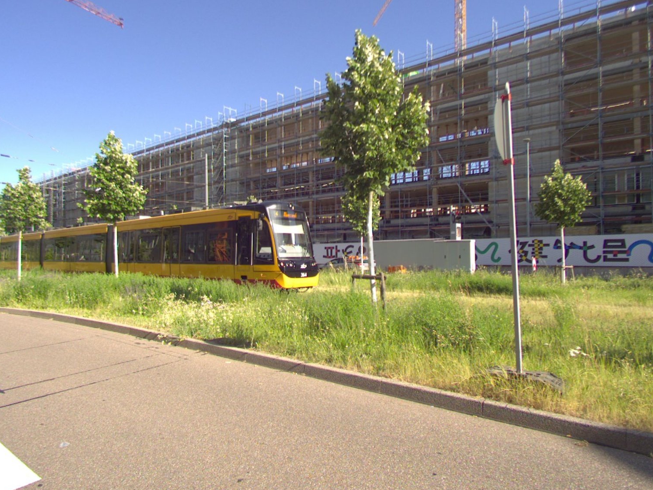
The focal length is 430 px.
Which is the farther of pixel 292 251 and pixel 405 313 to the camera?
pixel 292 251

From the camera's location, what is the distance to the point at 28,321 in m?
8.88

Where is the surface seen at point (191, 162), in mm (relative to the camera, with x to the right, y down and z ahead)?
(-21329, -12581, 66797)

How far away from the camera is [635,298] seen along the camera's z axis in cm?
1402

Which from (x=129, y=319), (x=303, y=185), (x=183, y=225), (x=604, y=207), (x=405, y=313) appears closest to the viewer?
(x=405, y=313)

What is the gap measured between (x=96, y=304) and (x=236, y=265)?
580cm

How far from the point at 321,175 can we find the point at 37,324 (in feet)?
163

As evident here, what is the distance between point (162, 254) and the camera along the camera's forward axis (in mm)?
19652

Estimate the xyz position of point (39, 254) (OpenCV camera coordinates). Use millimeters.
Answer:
(-20595, 657, 29542)

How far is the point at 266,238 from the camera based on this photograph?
17.1m

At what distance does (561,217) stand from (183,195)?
61.7m

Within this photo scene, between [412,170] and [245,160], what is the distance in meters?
57.1

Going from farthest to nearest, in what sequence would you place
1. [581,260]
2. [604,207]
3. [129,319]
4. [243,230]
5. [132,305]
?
[604,207] → [581,260] → [243,230] → [132,305] → [129,319]

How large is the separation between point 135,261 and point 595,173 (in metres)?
35.3

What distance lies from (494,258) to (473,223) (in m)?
8.56

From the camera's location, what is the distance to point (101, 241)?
23.1 meters

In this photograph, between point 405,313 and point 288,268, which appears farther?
point 288,268

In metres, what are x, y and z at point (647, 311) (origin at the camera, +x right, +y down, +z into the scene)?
(7.45, 1.50, 10.78)

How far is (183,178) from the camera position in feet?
223

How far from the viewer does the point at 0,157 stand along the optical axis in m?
23.7

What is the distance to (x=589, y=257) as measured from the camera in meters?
30.7

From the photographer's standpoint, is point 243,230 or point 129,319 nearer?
point 129,319

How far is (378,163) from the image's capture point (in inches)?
308
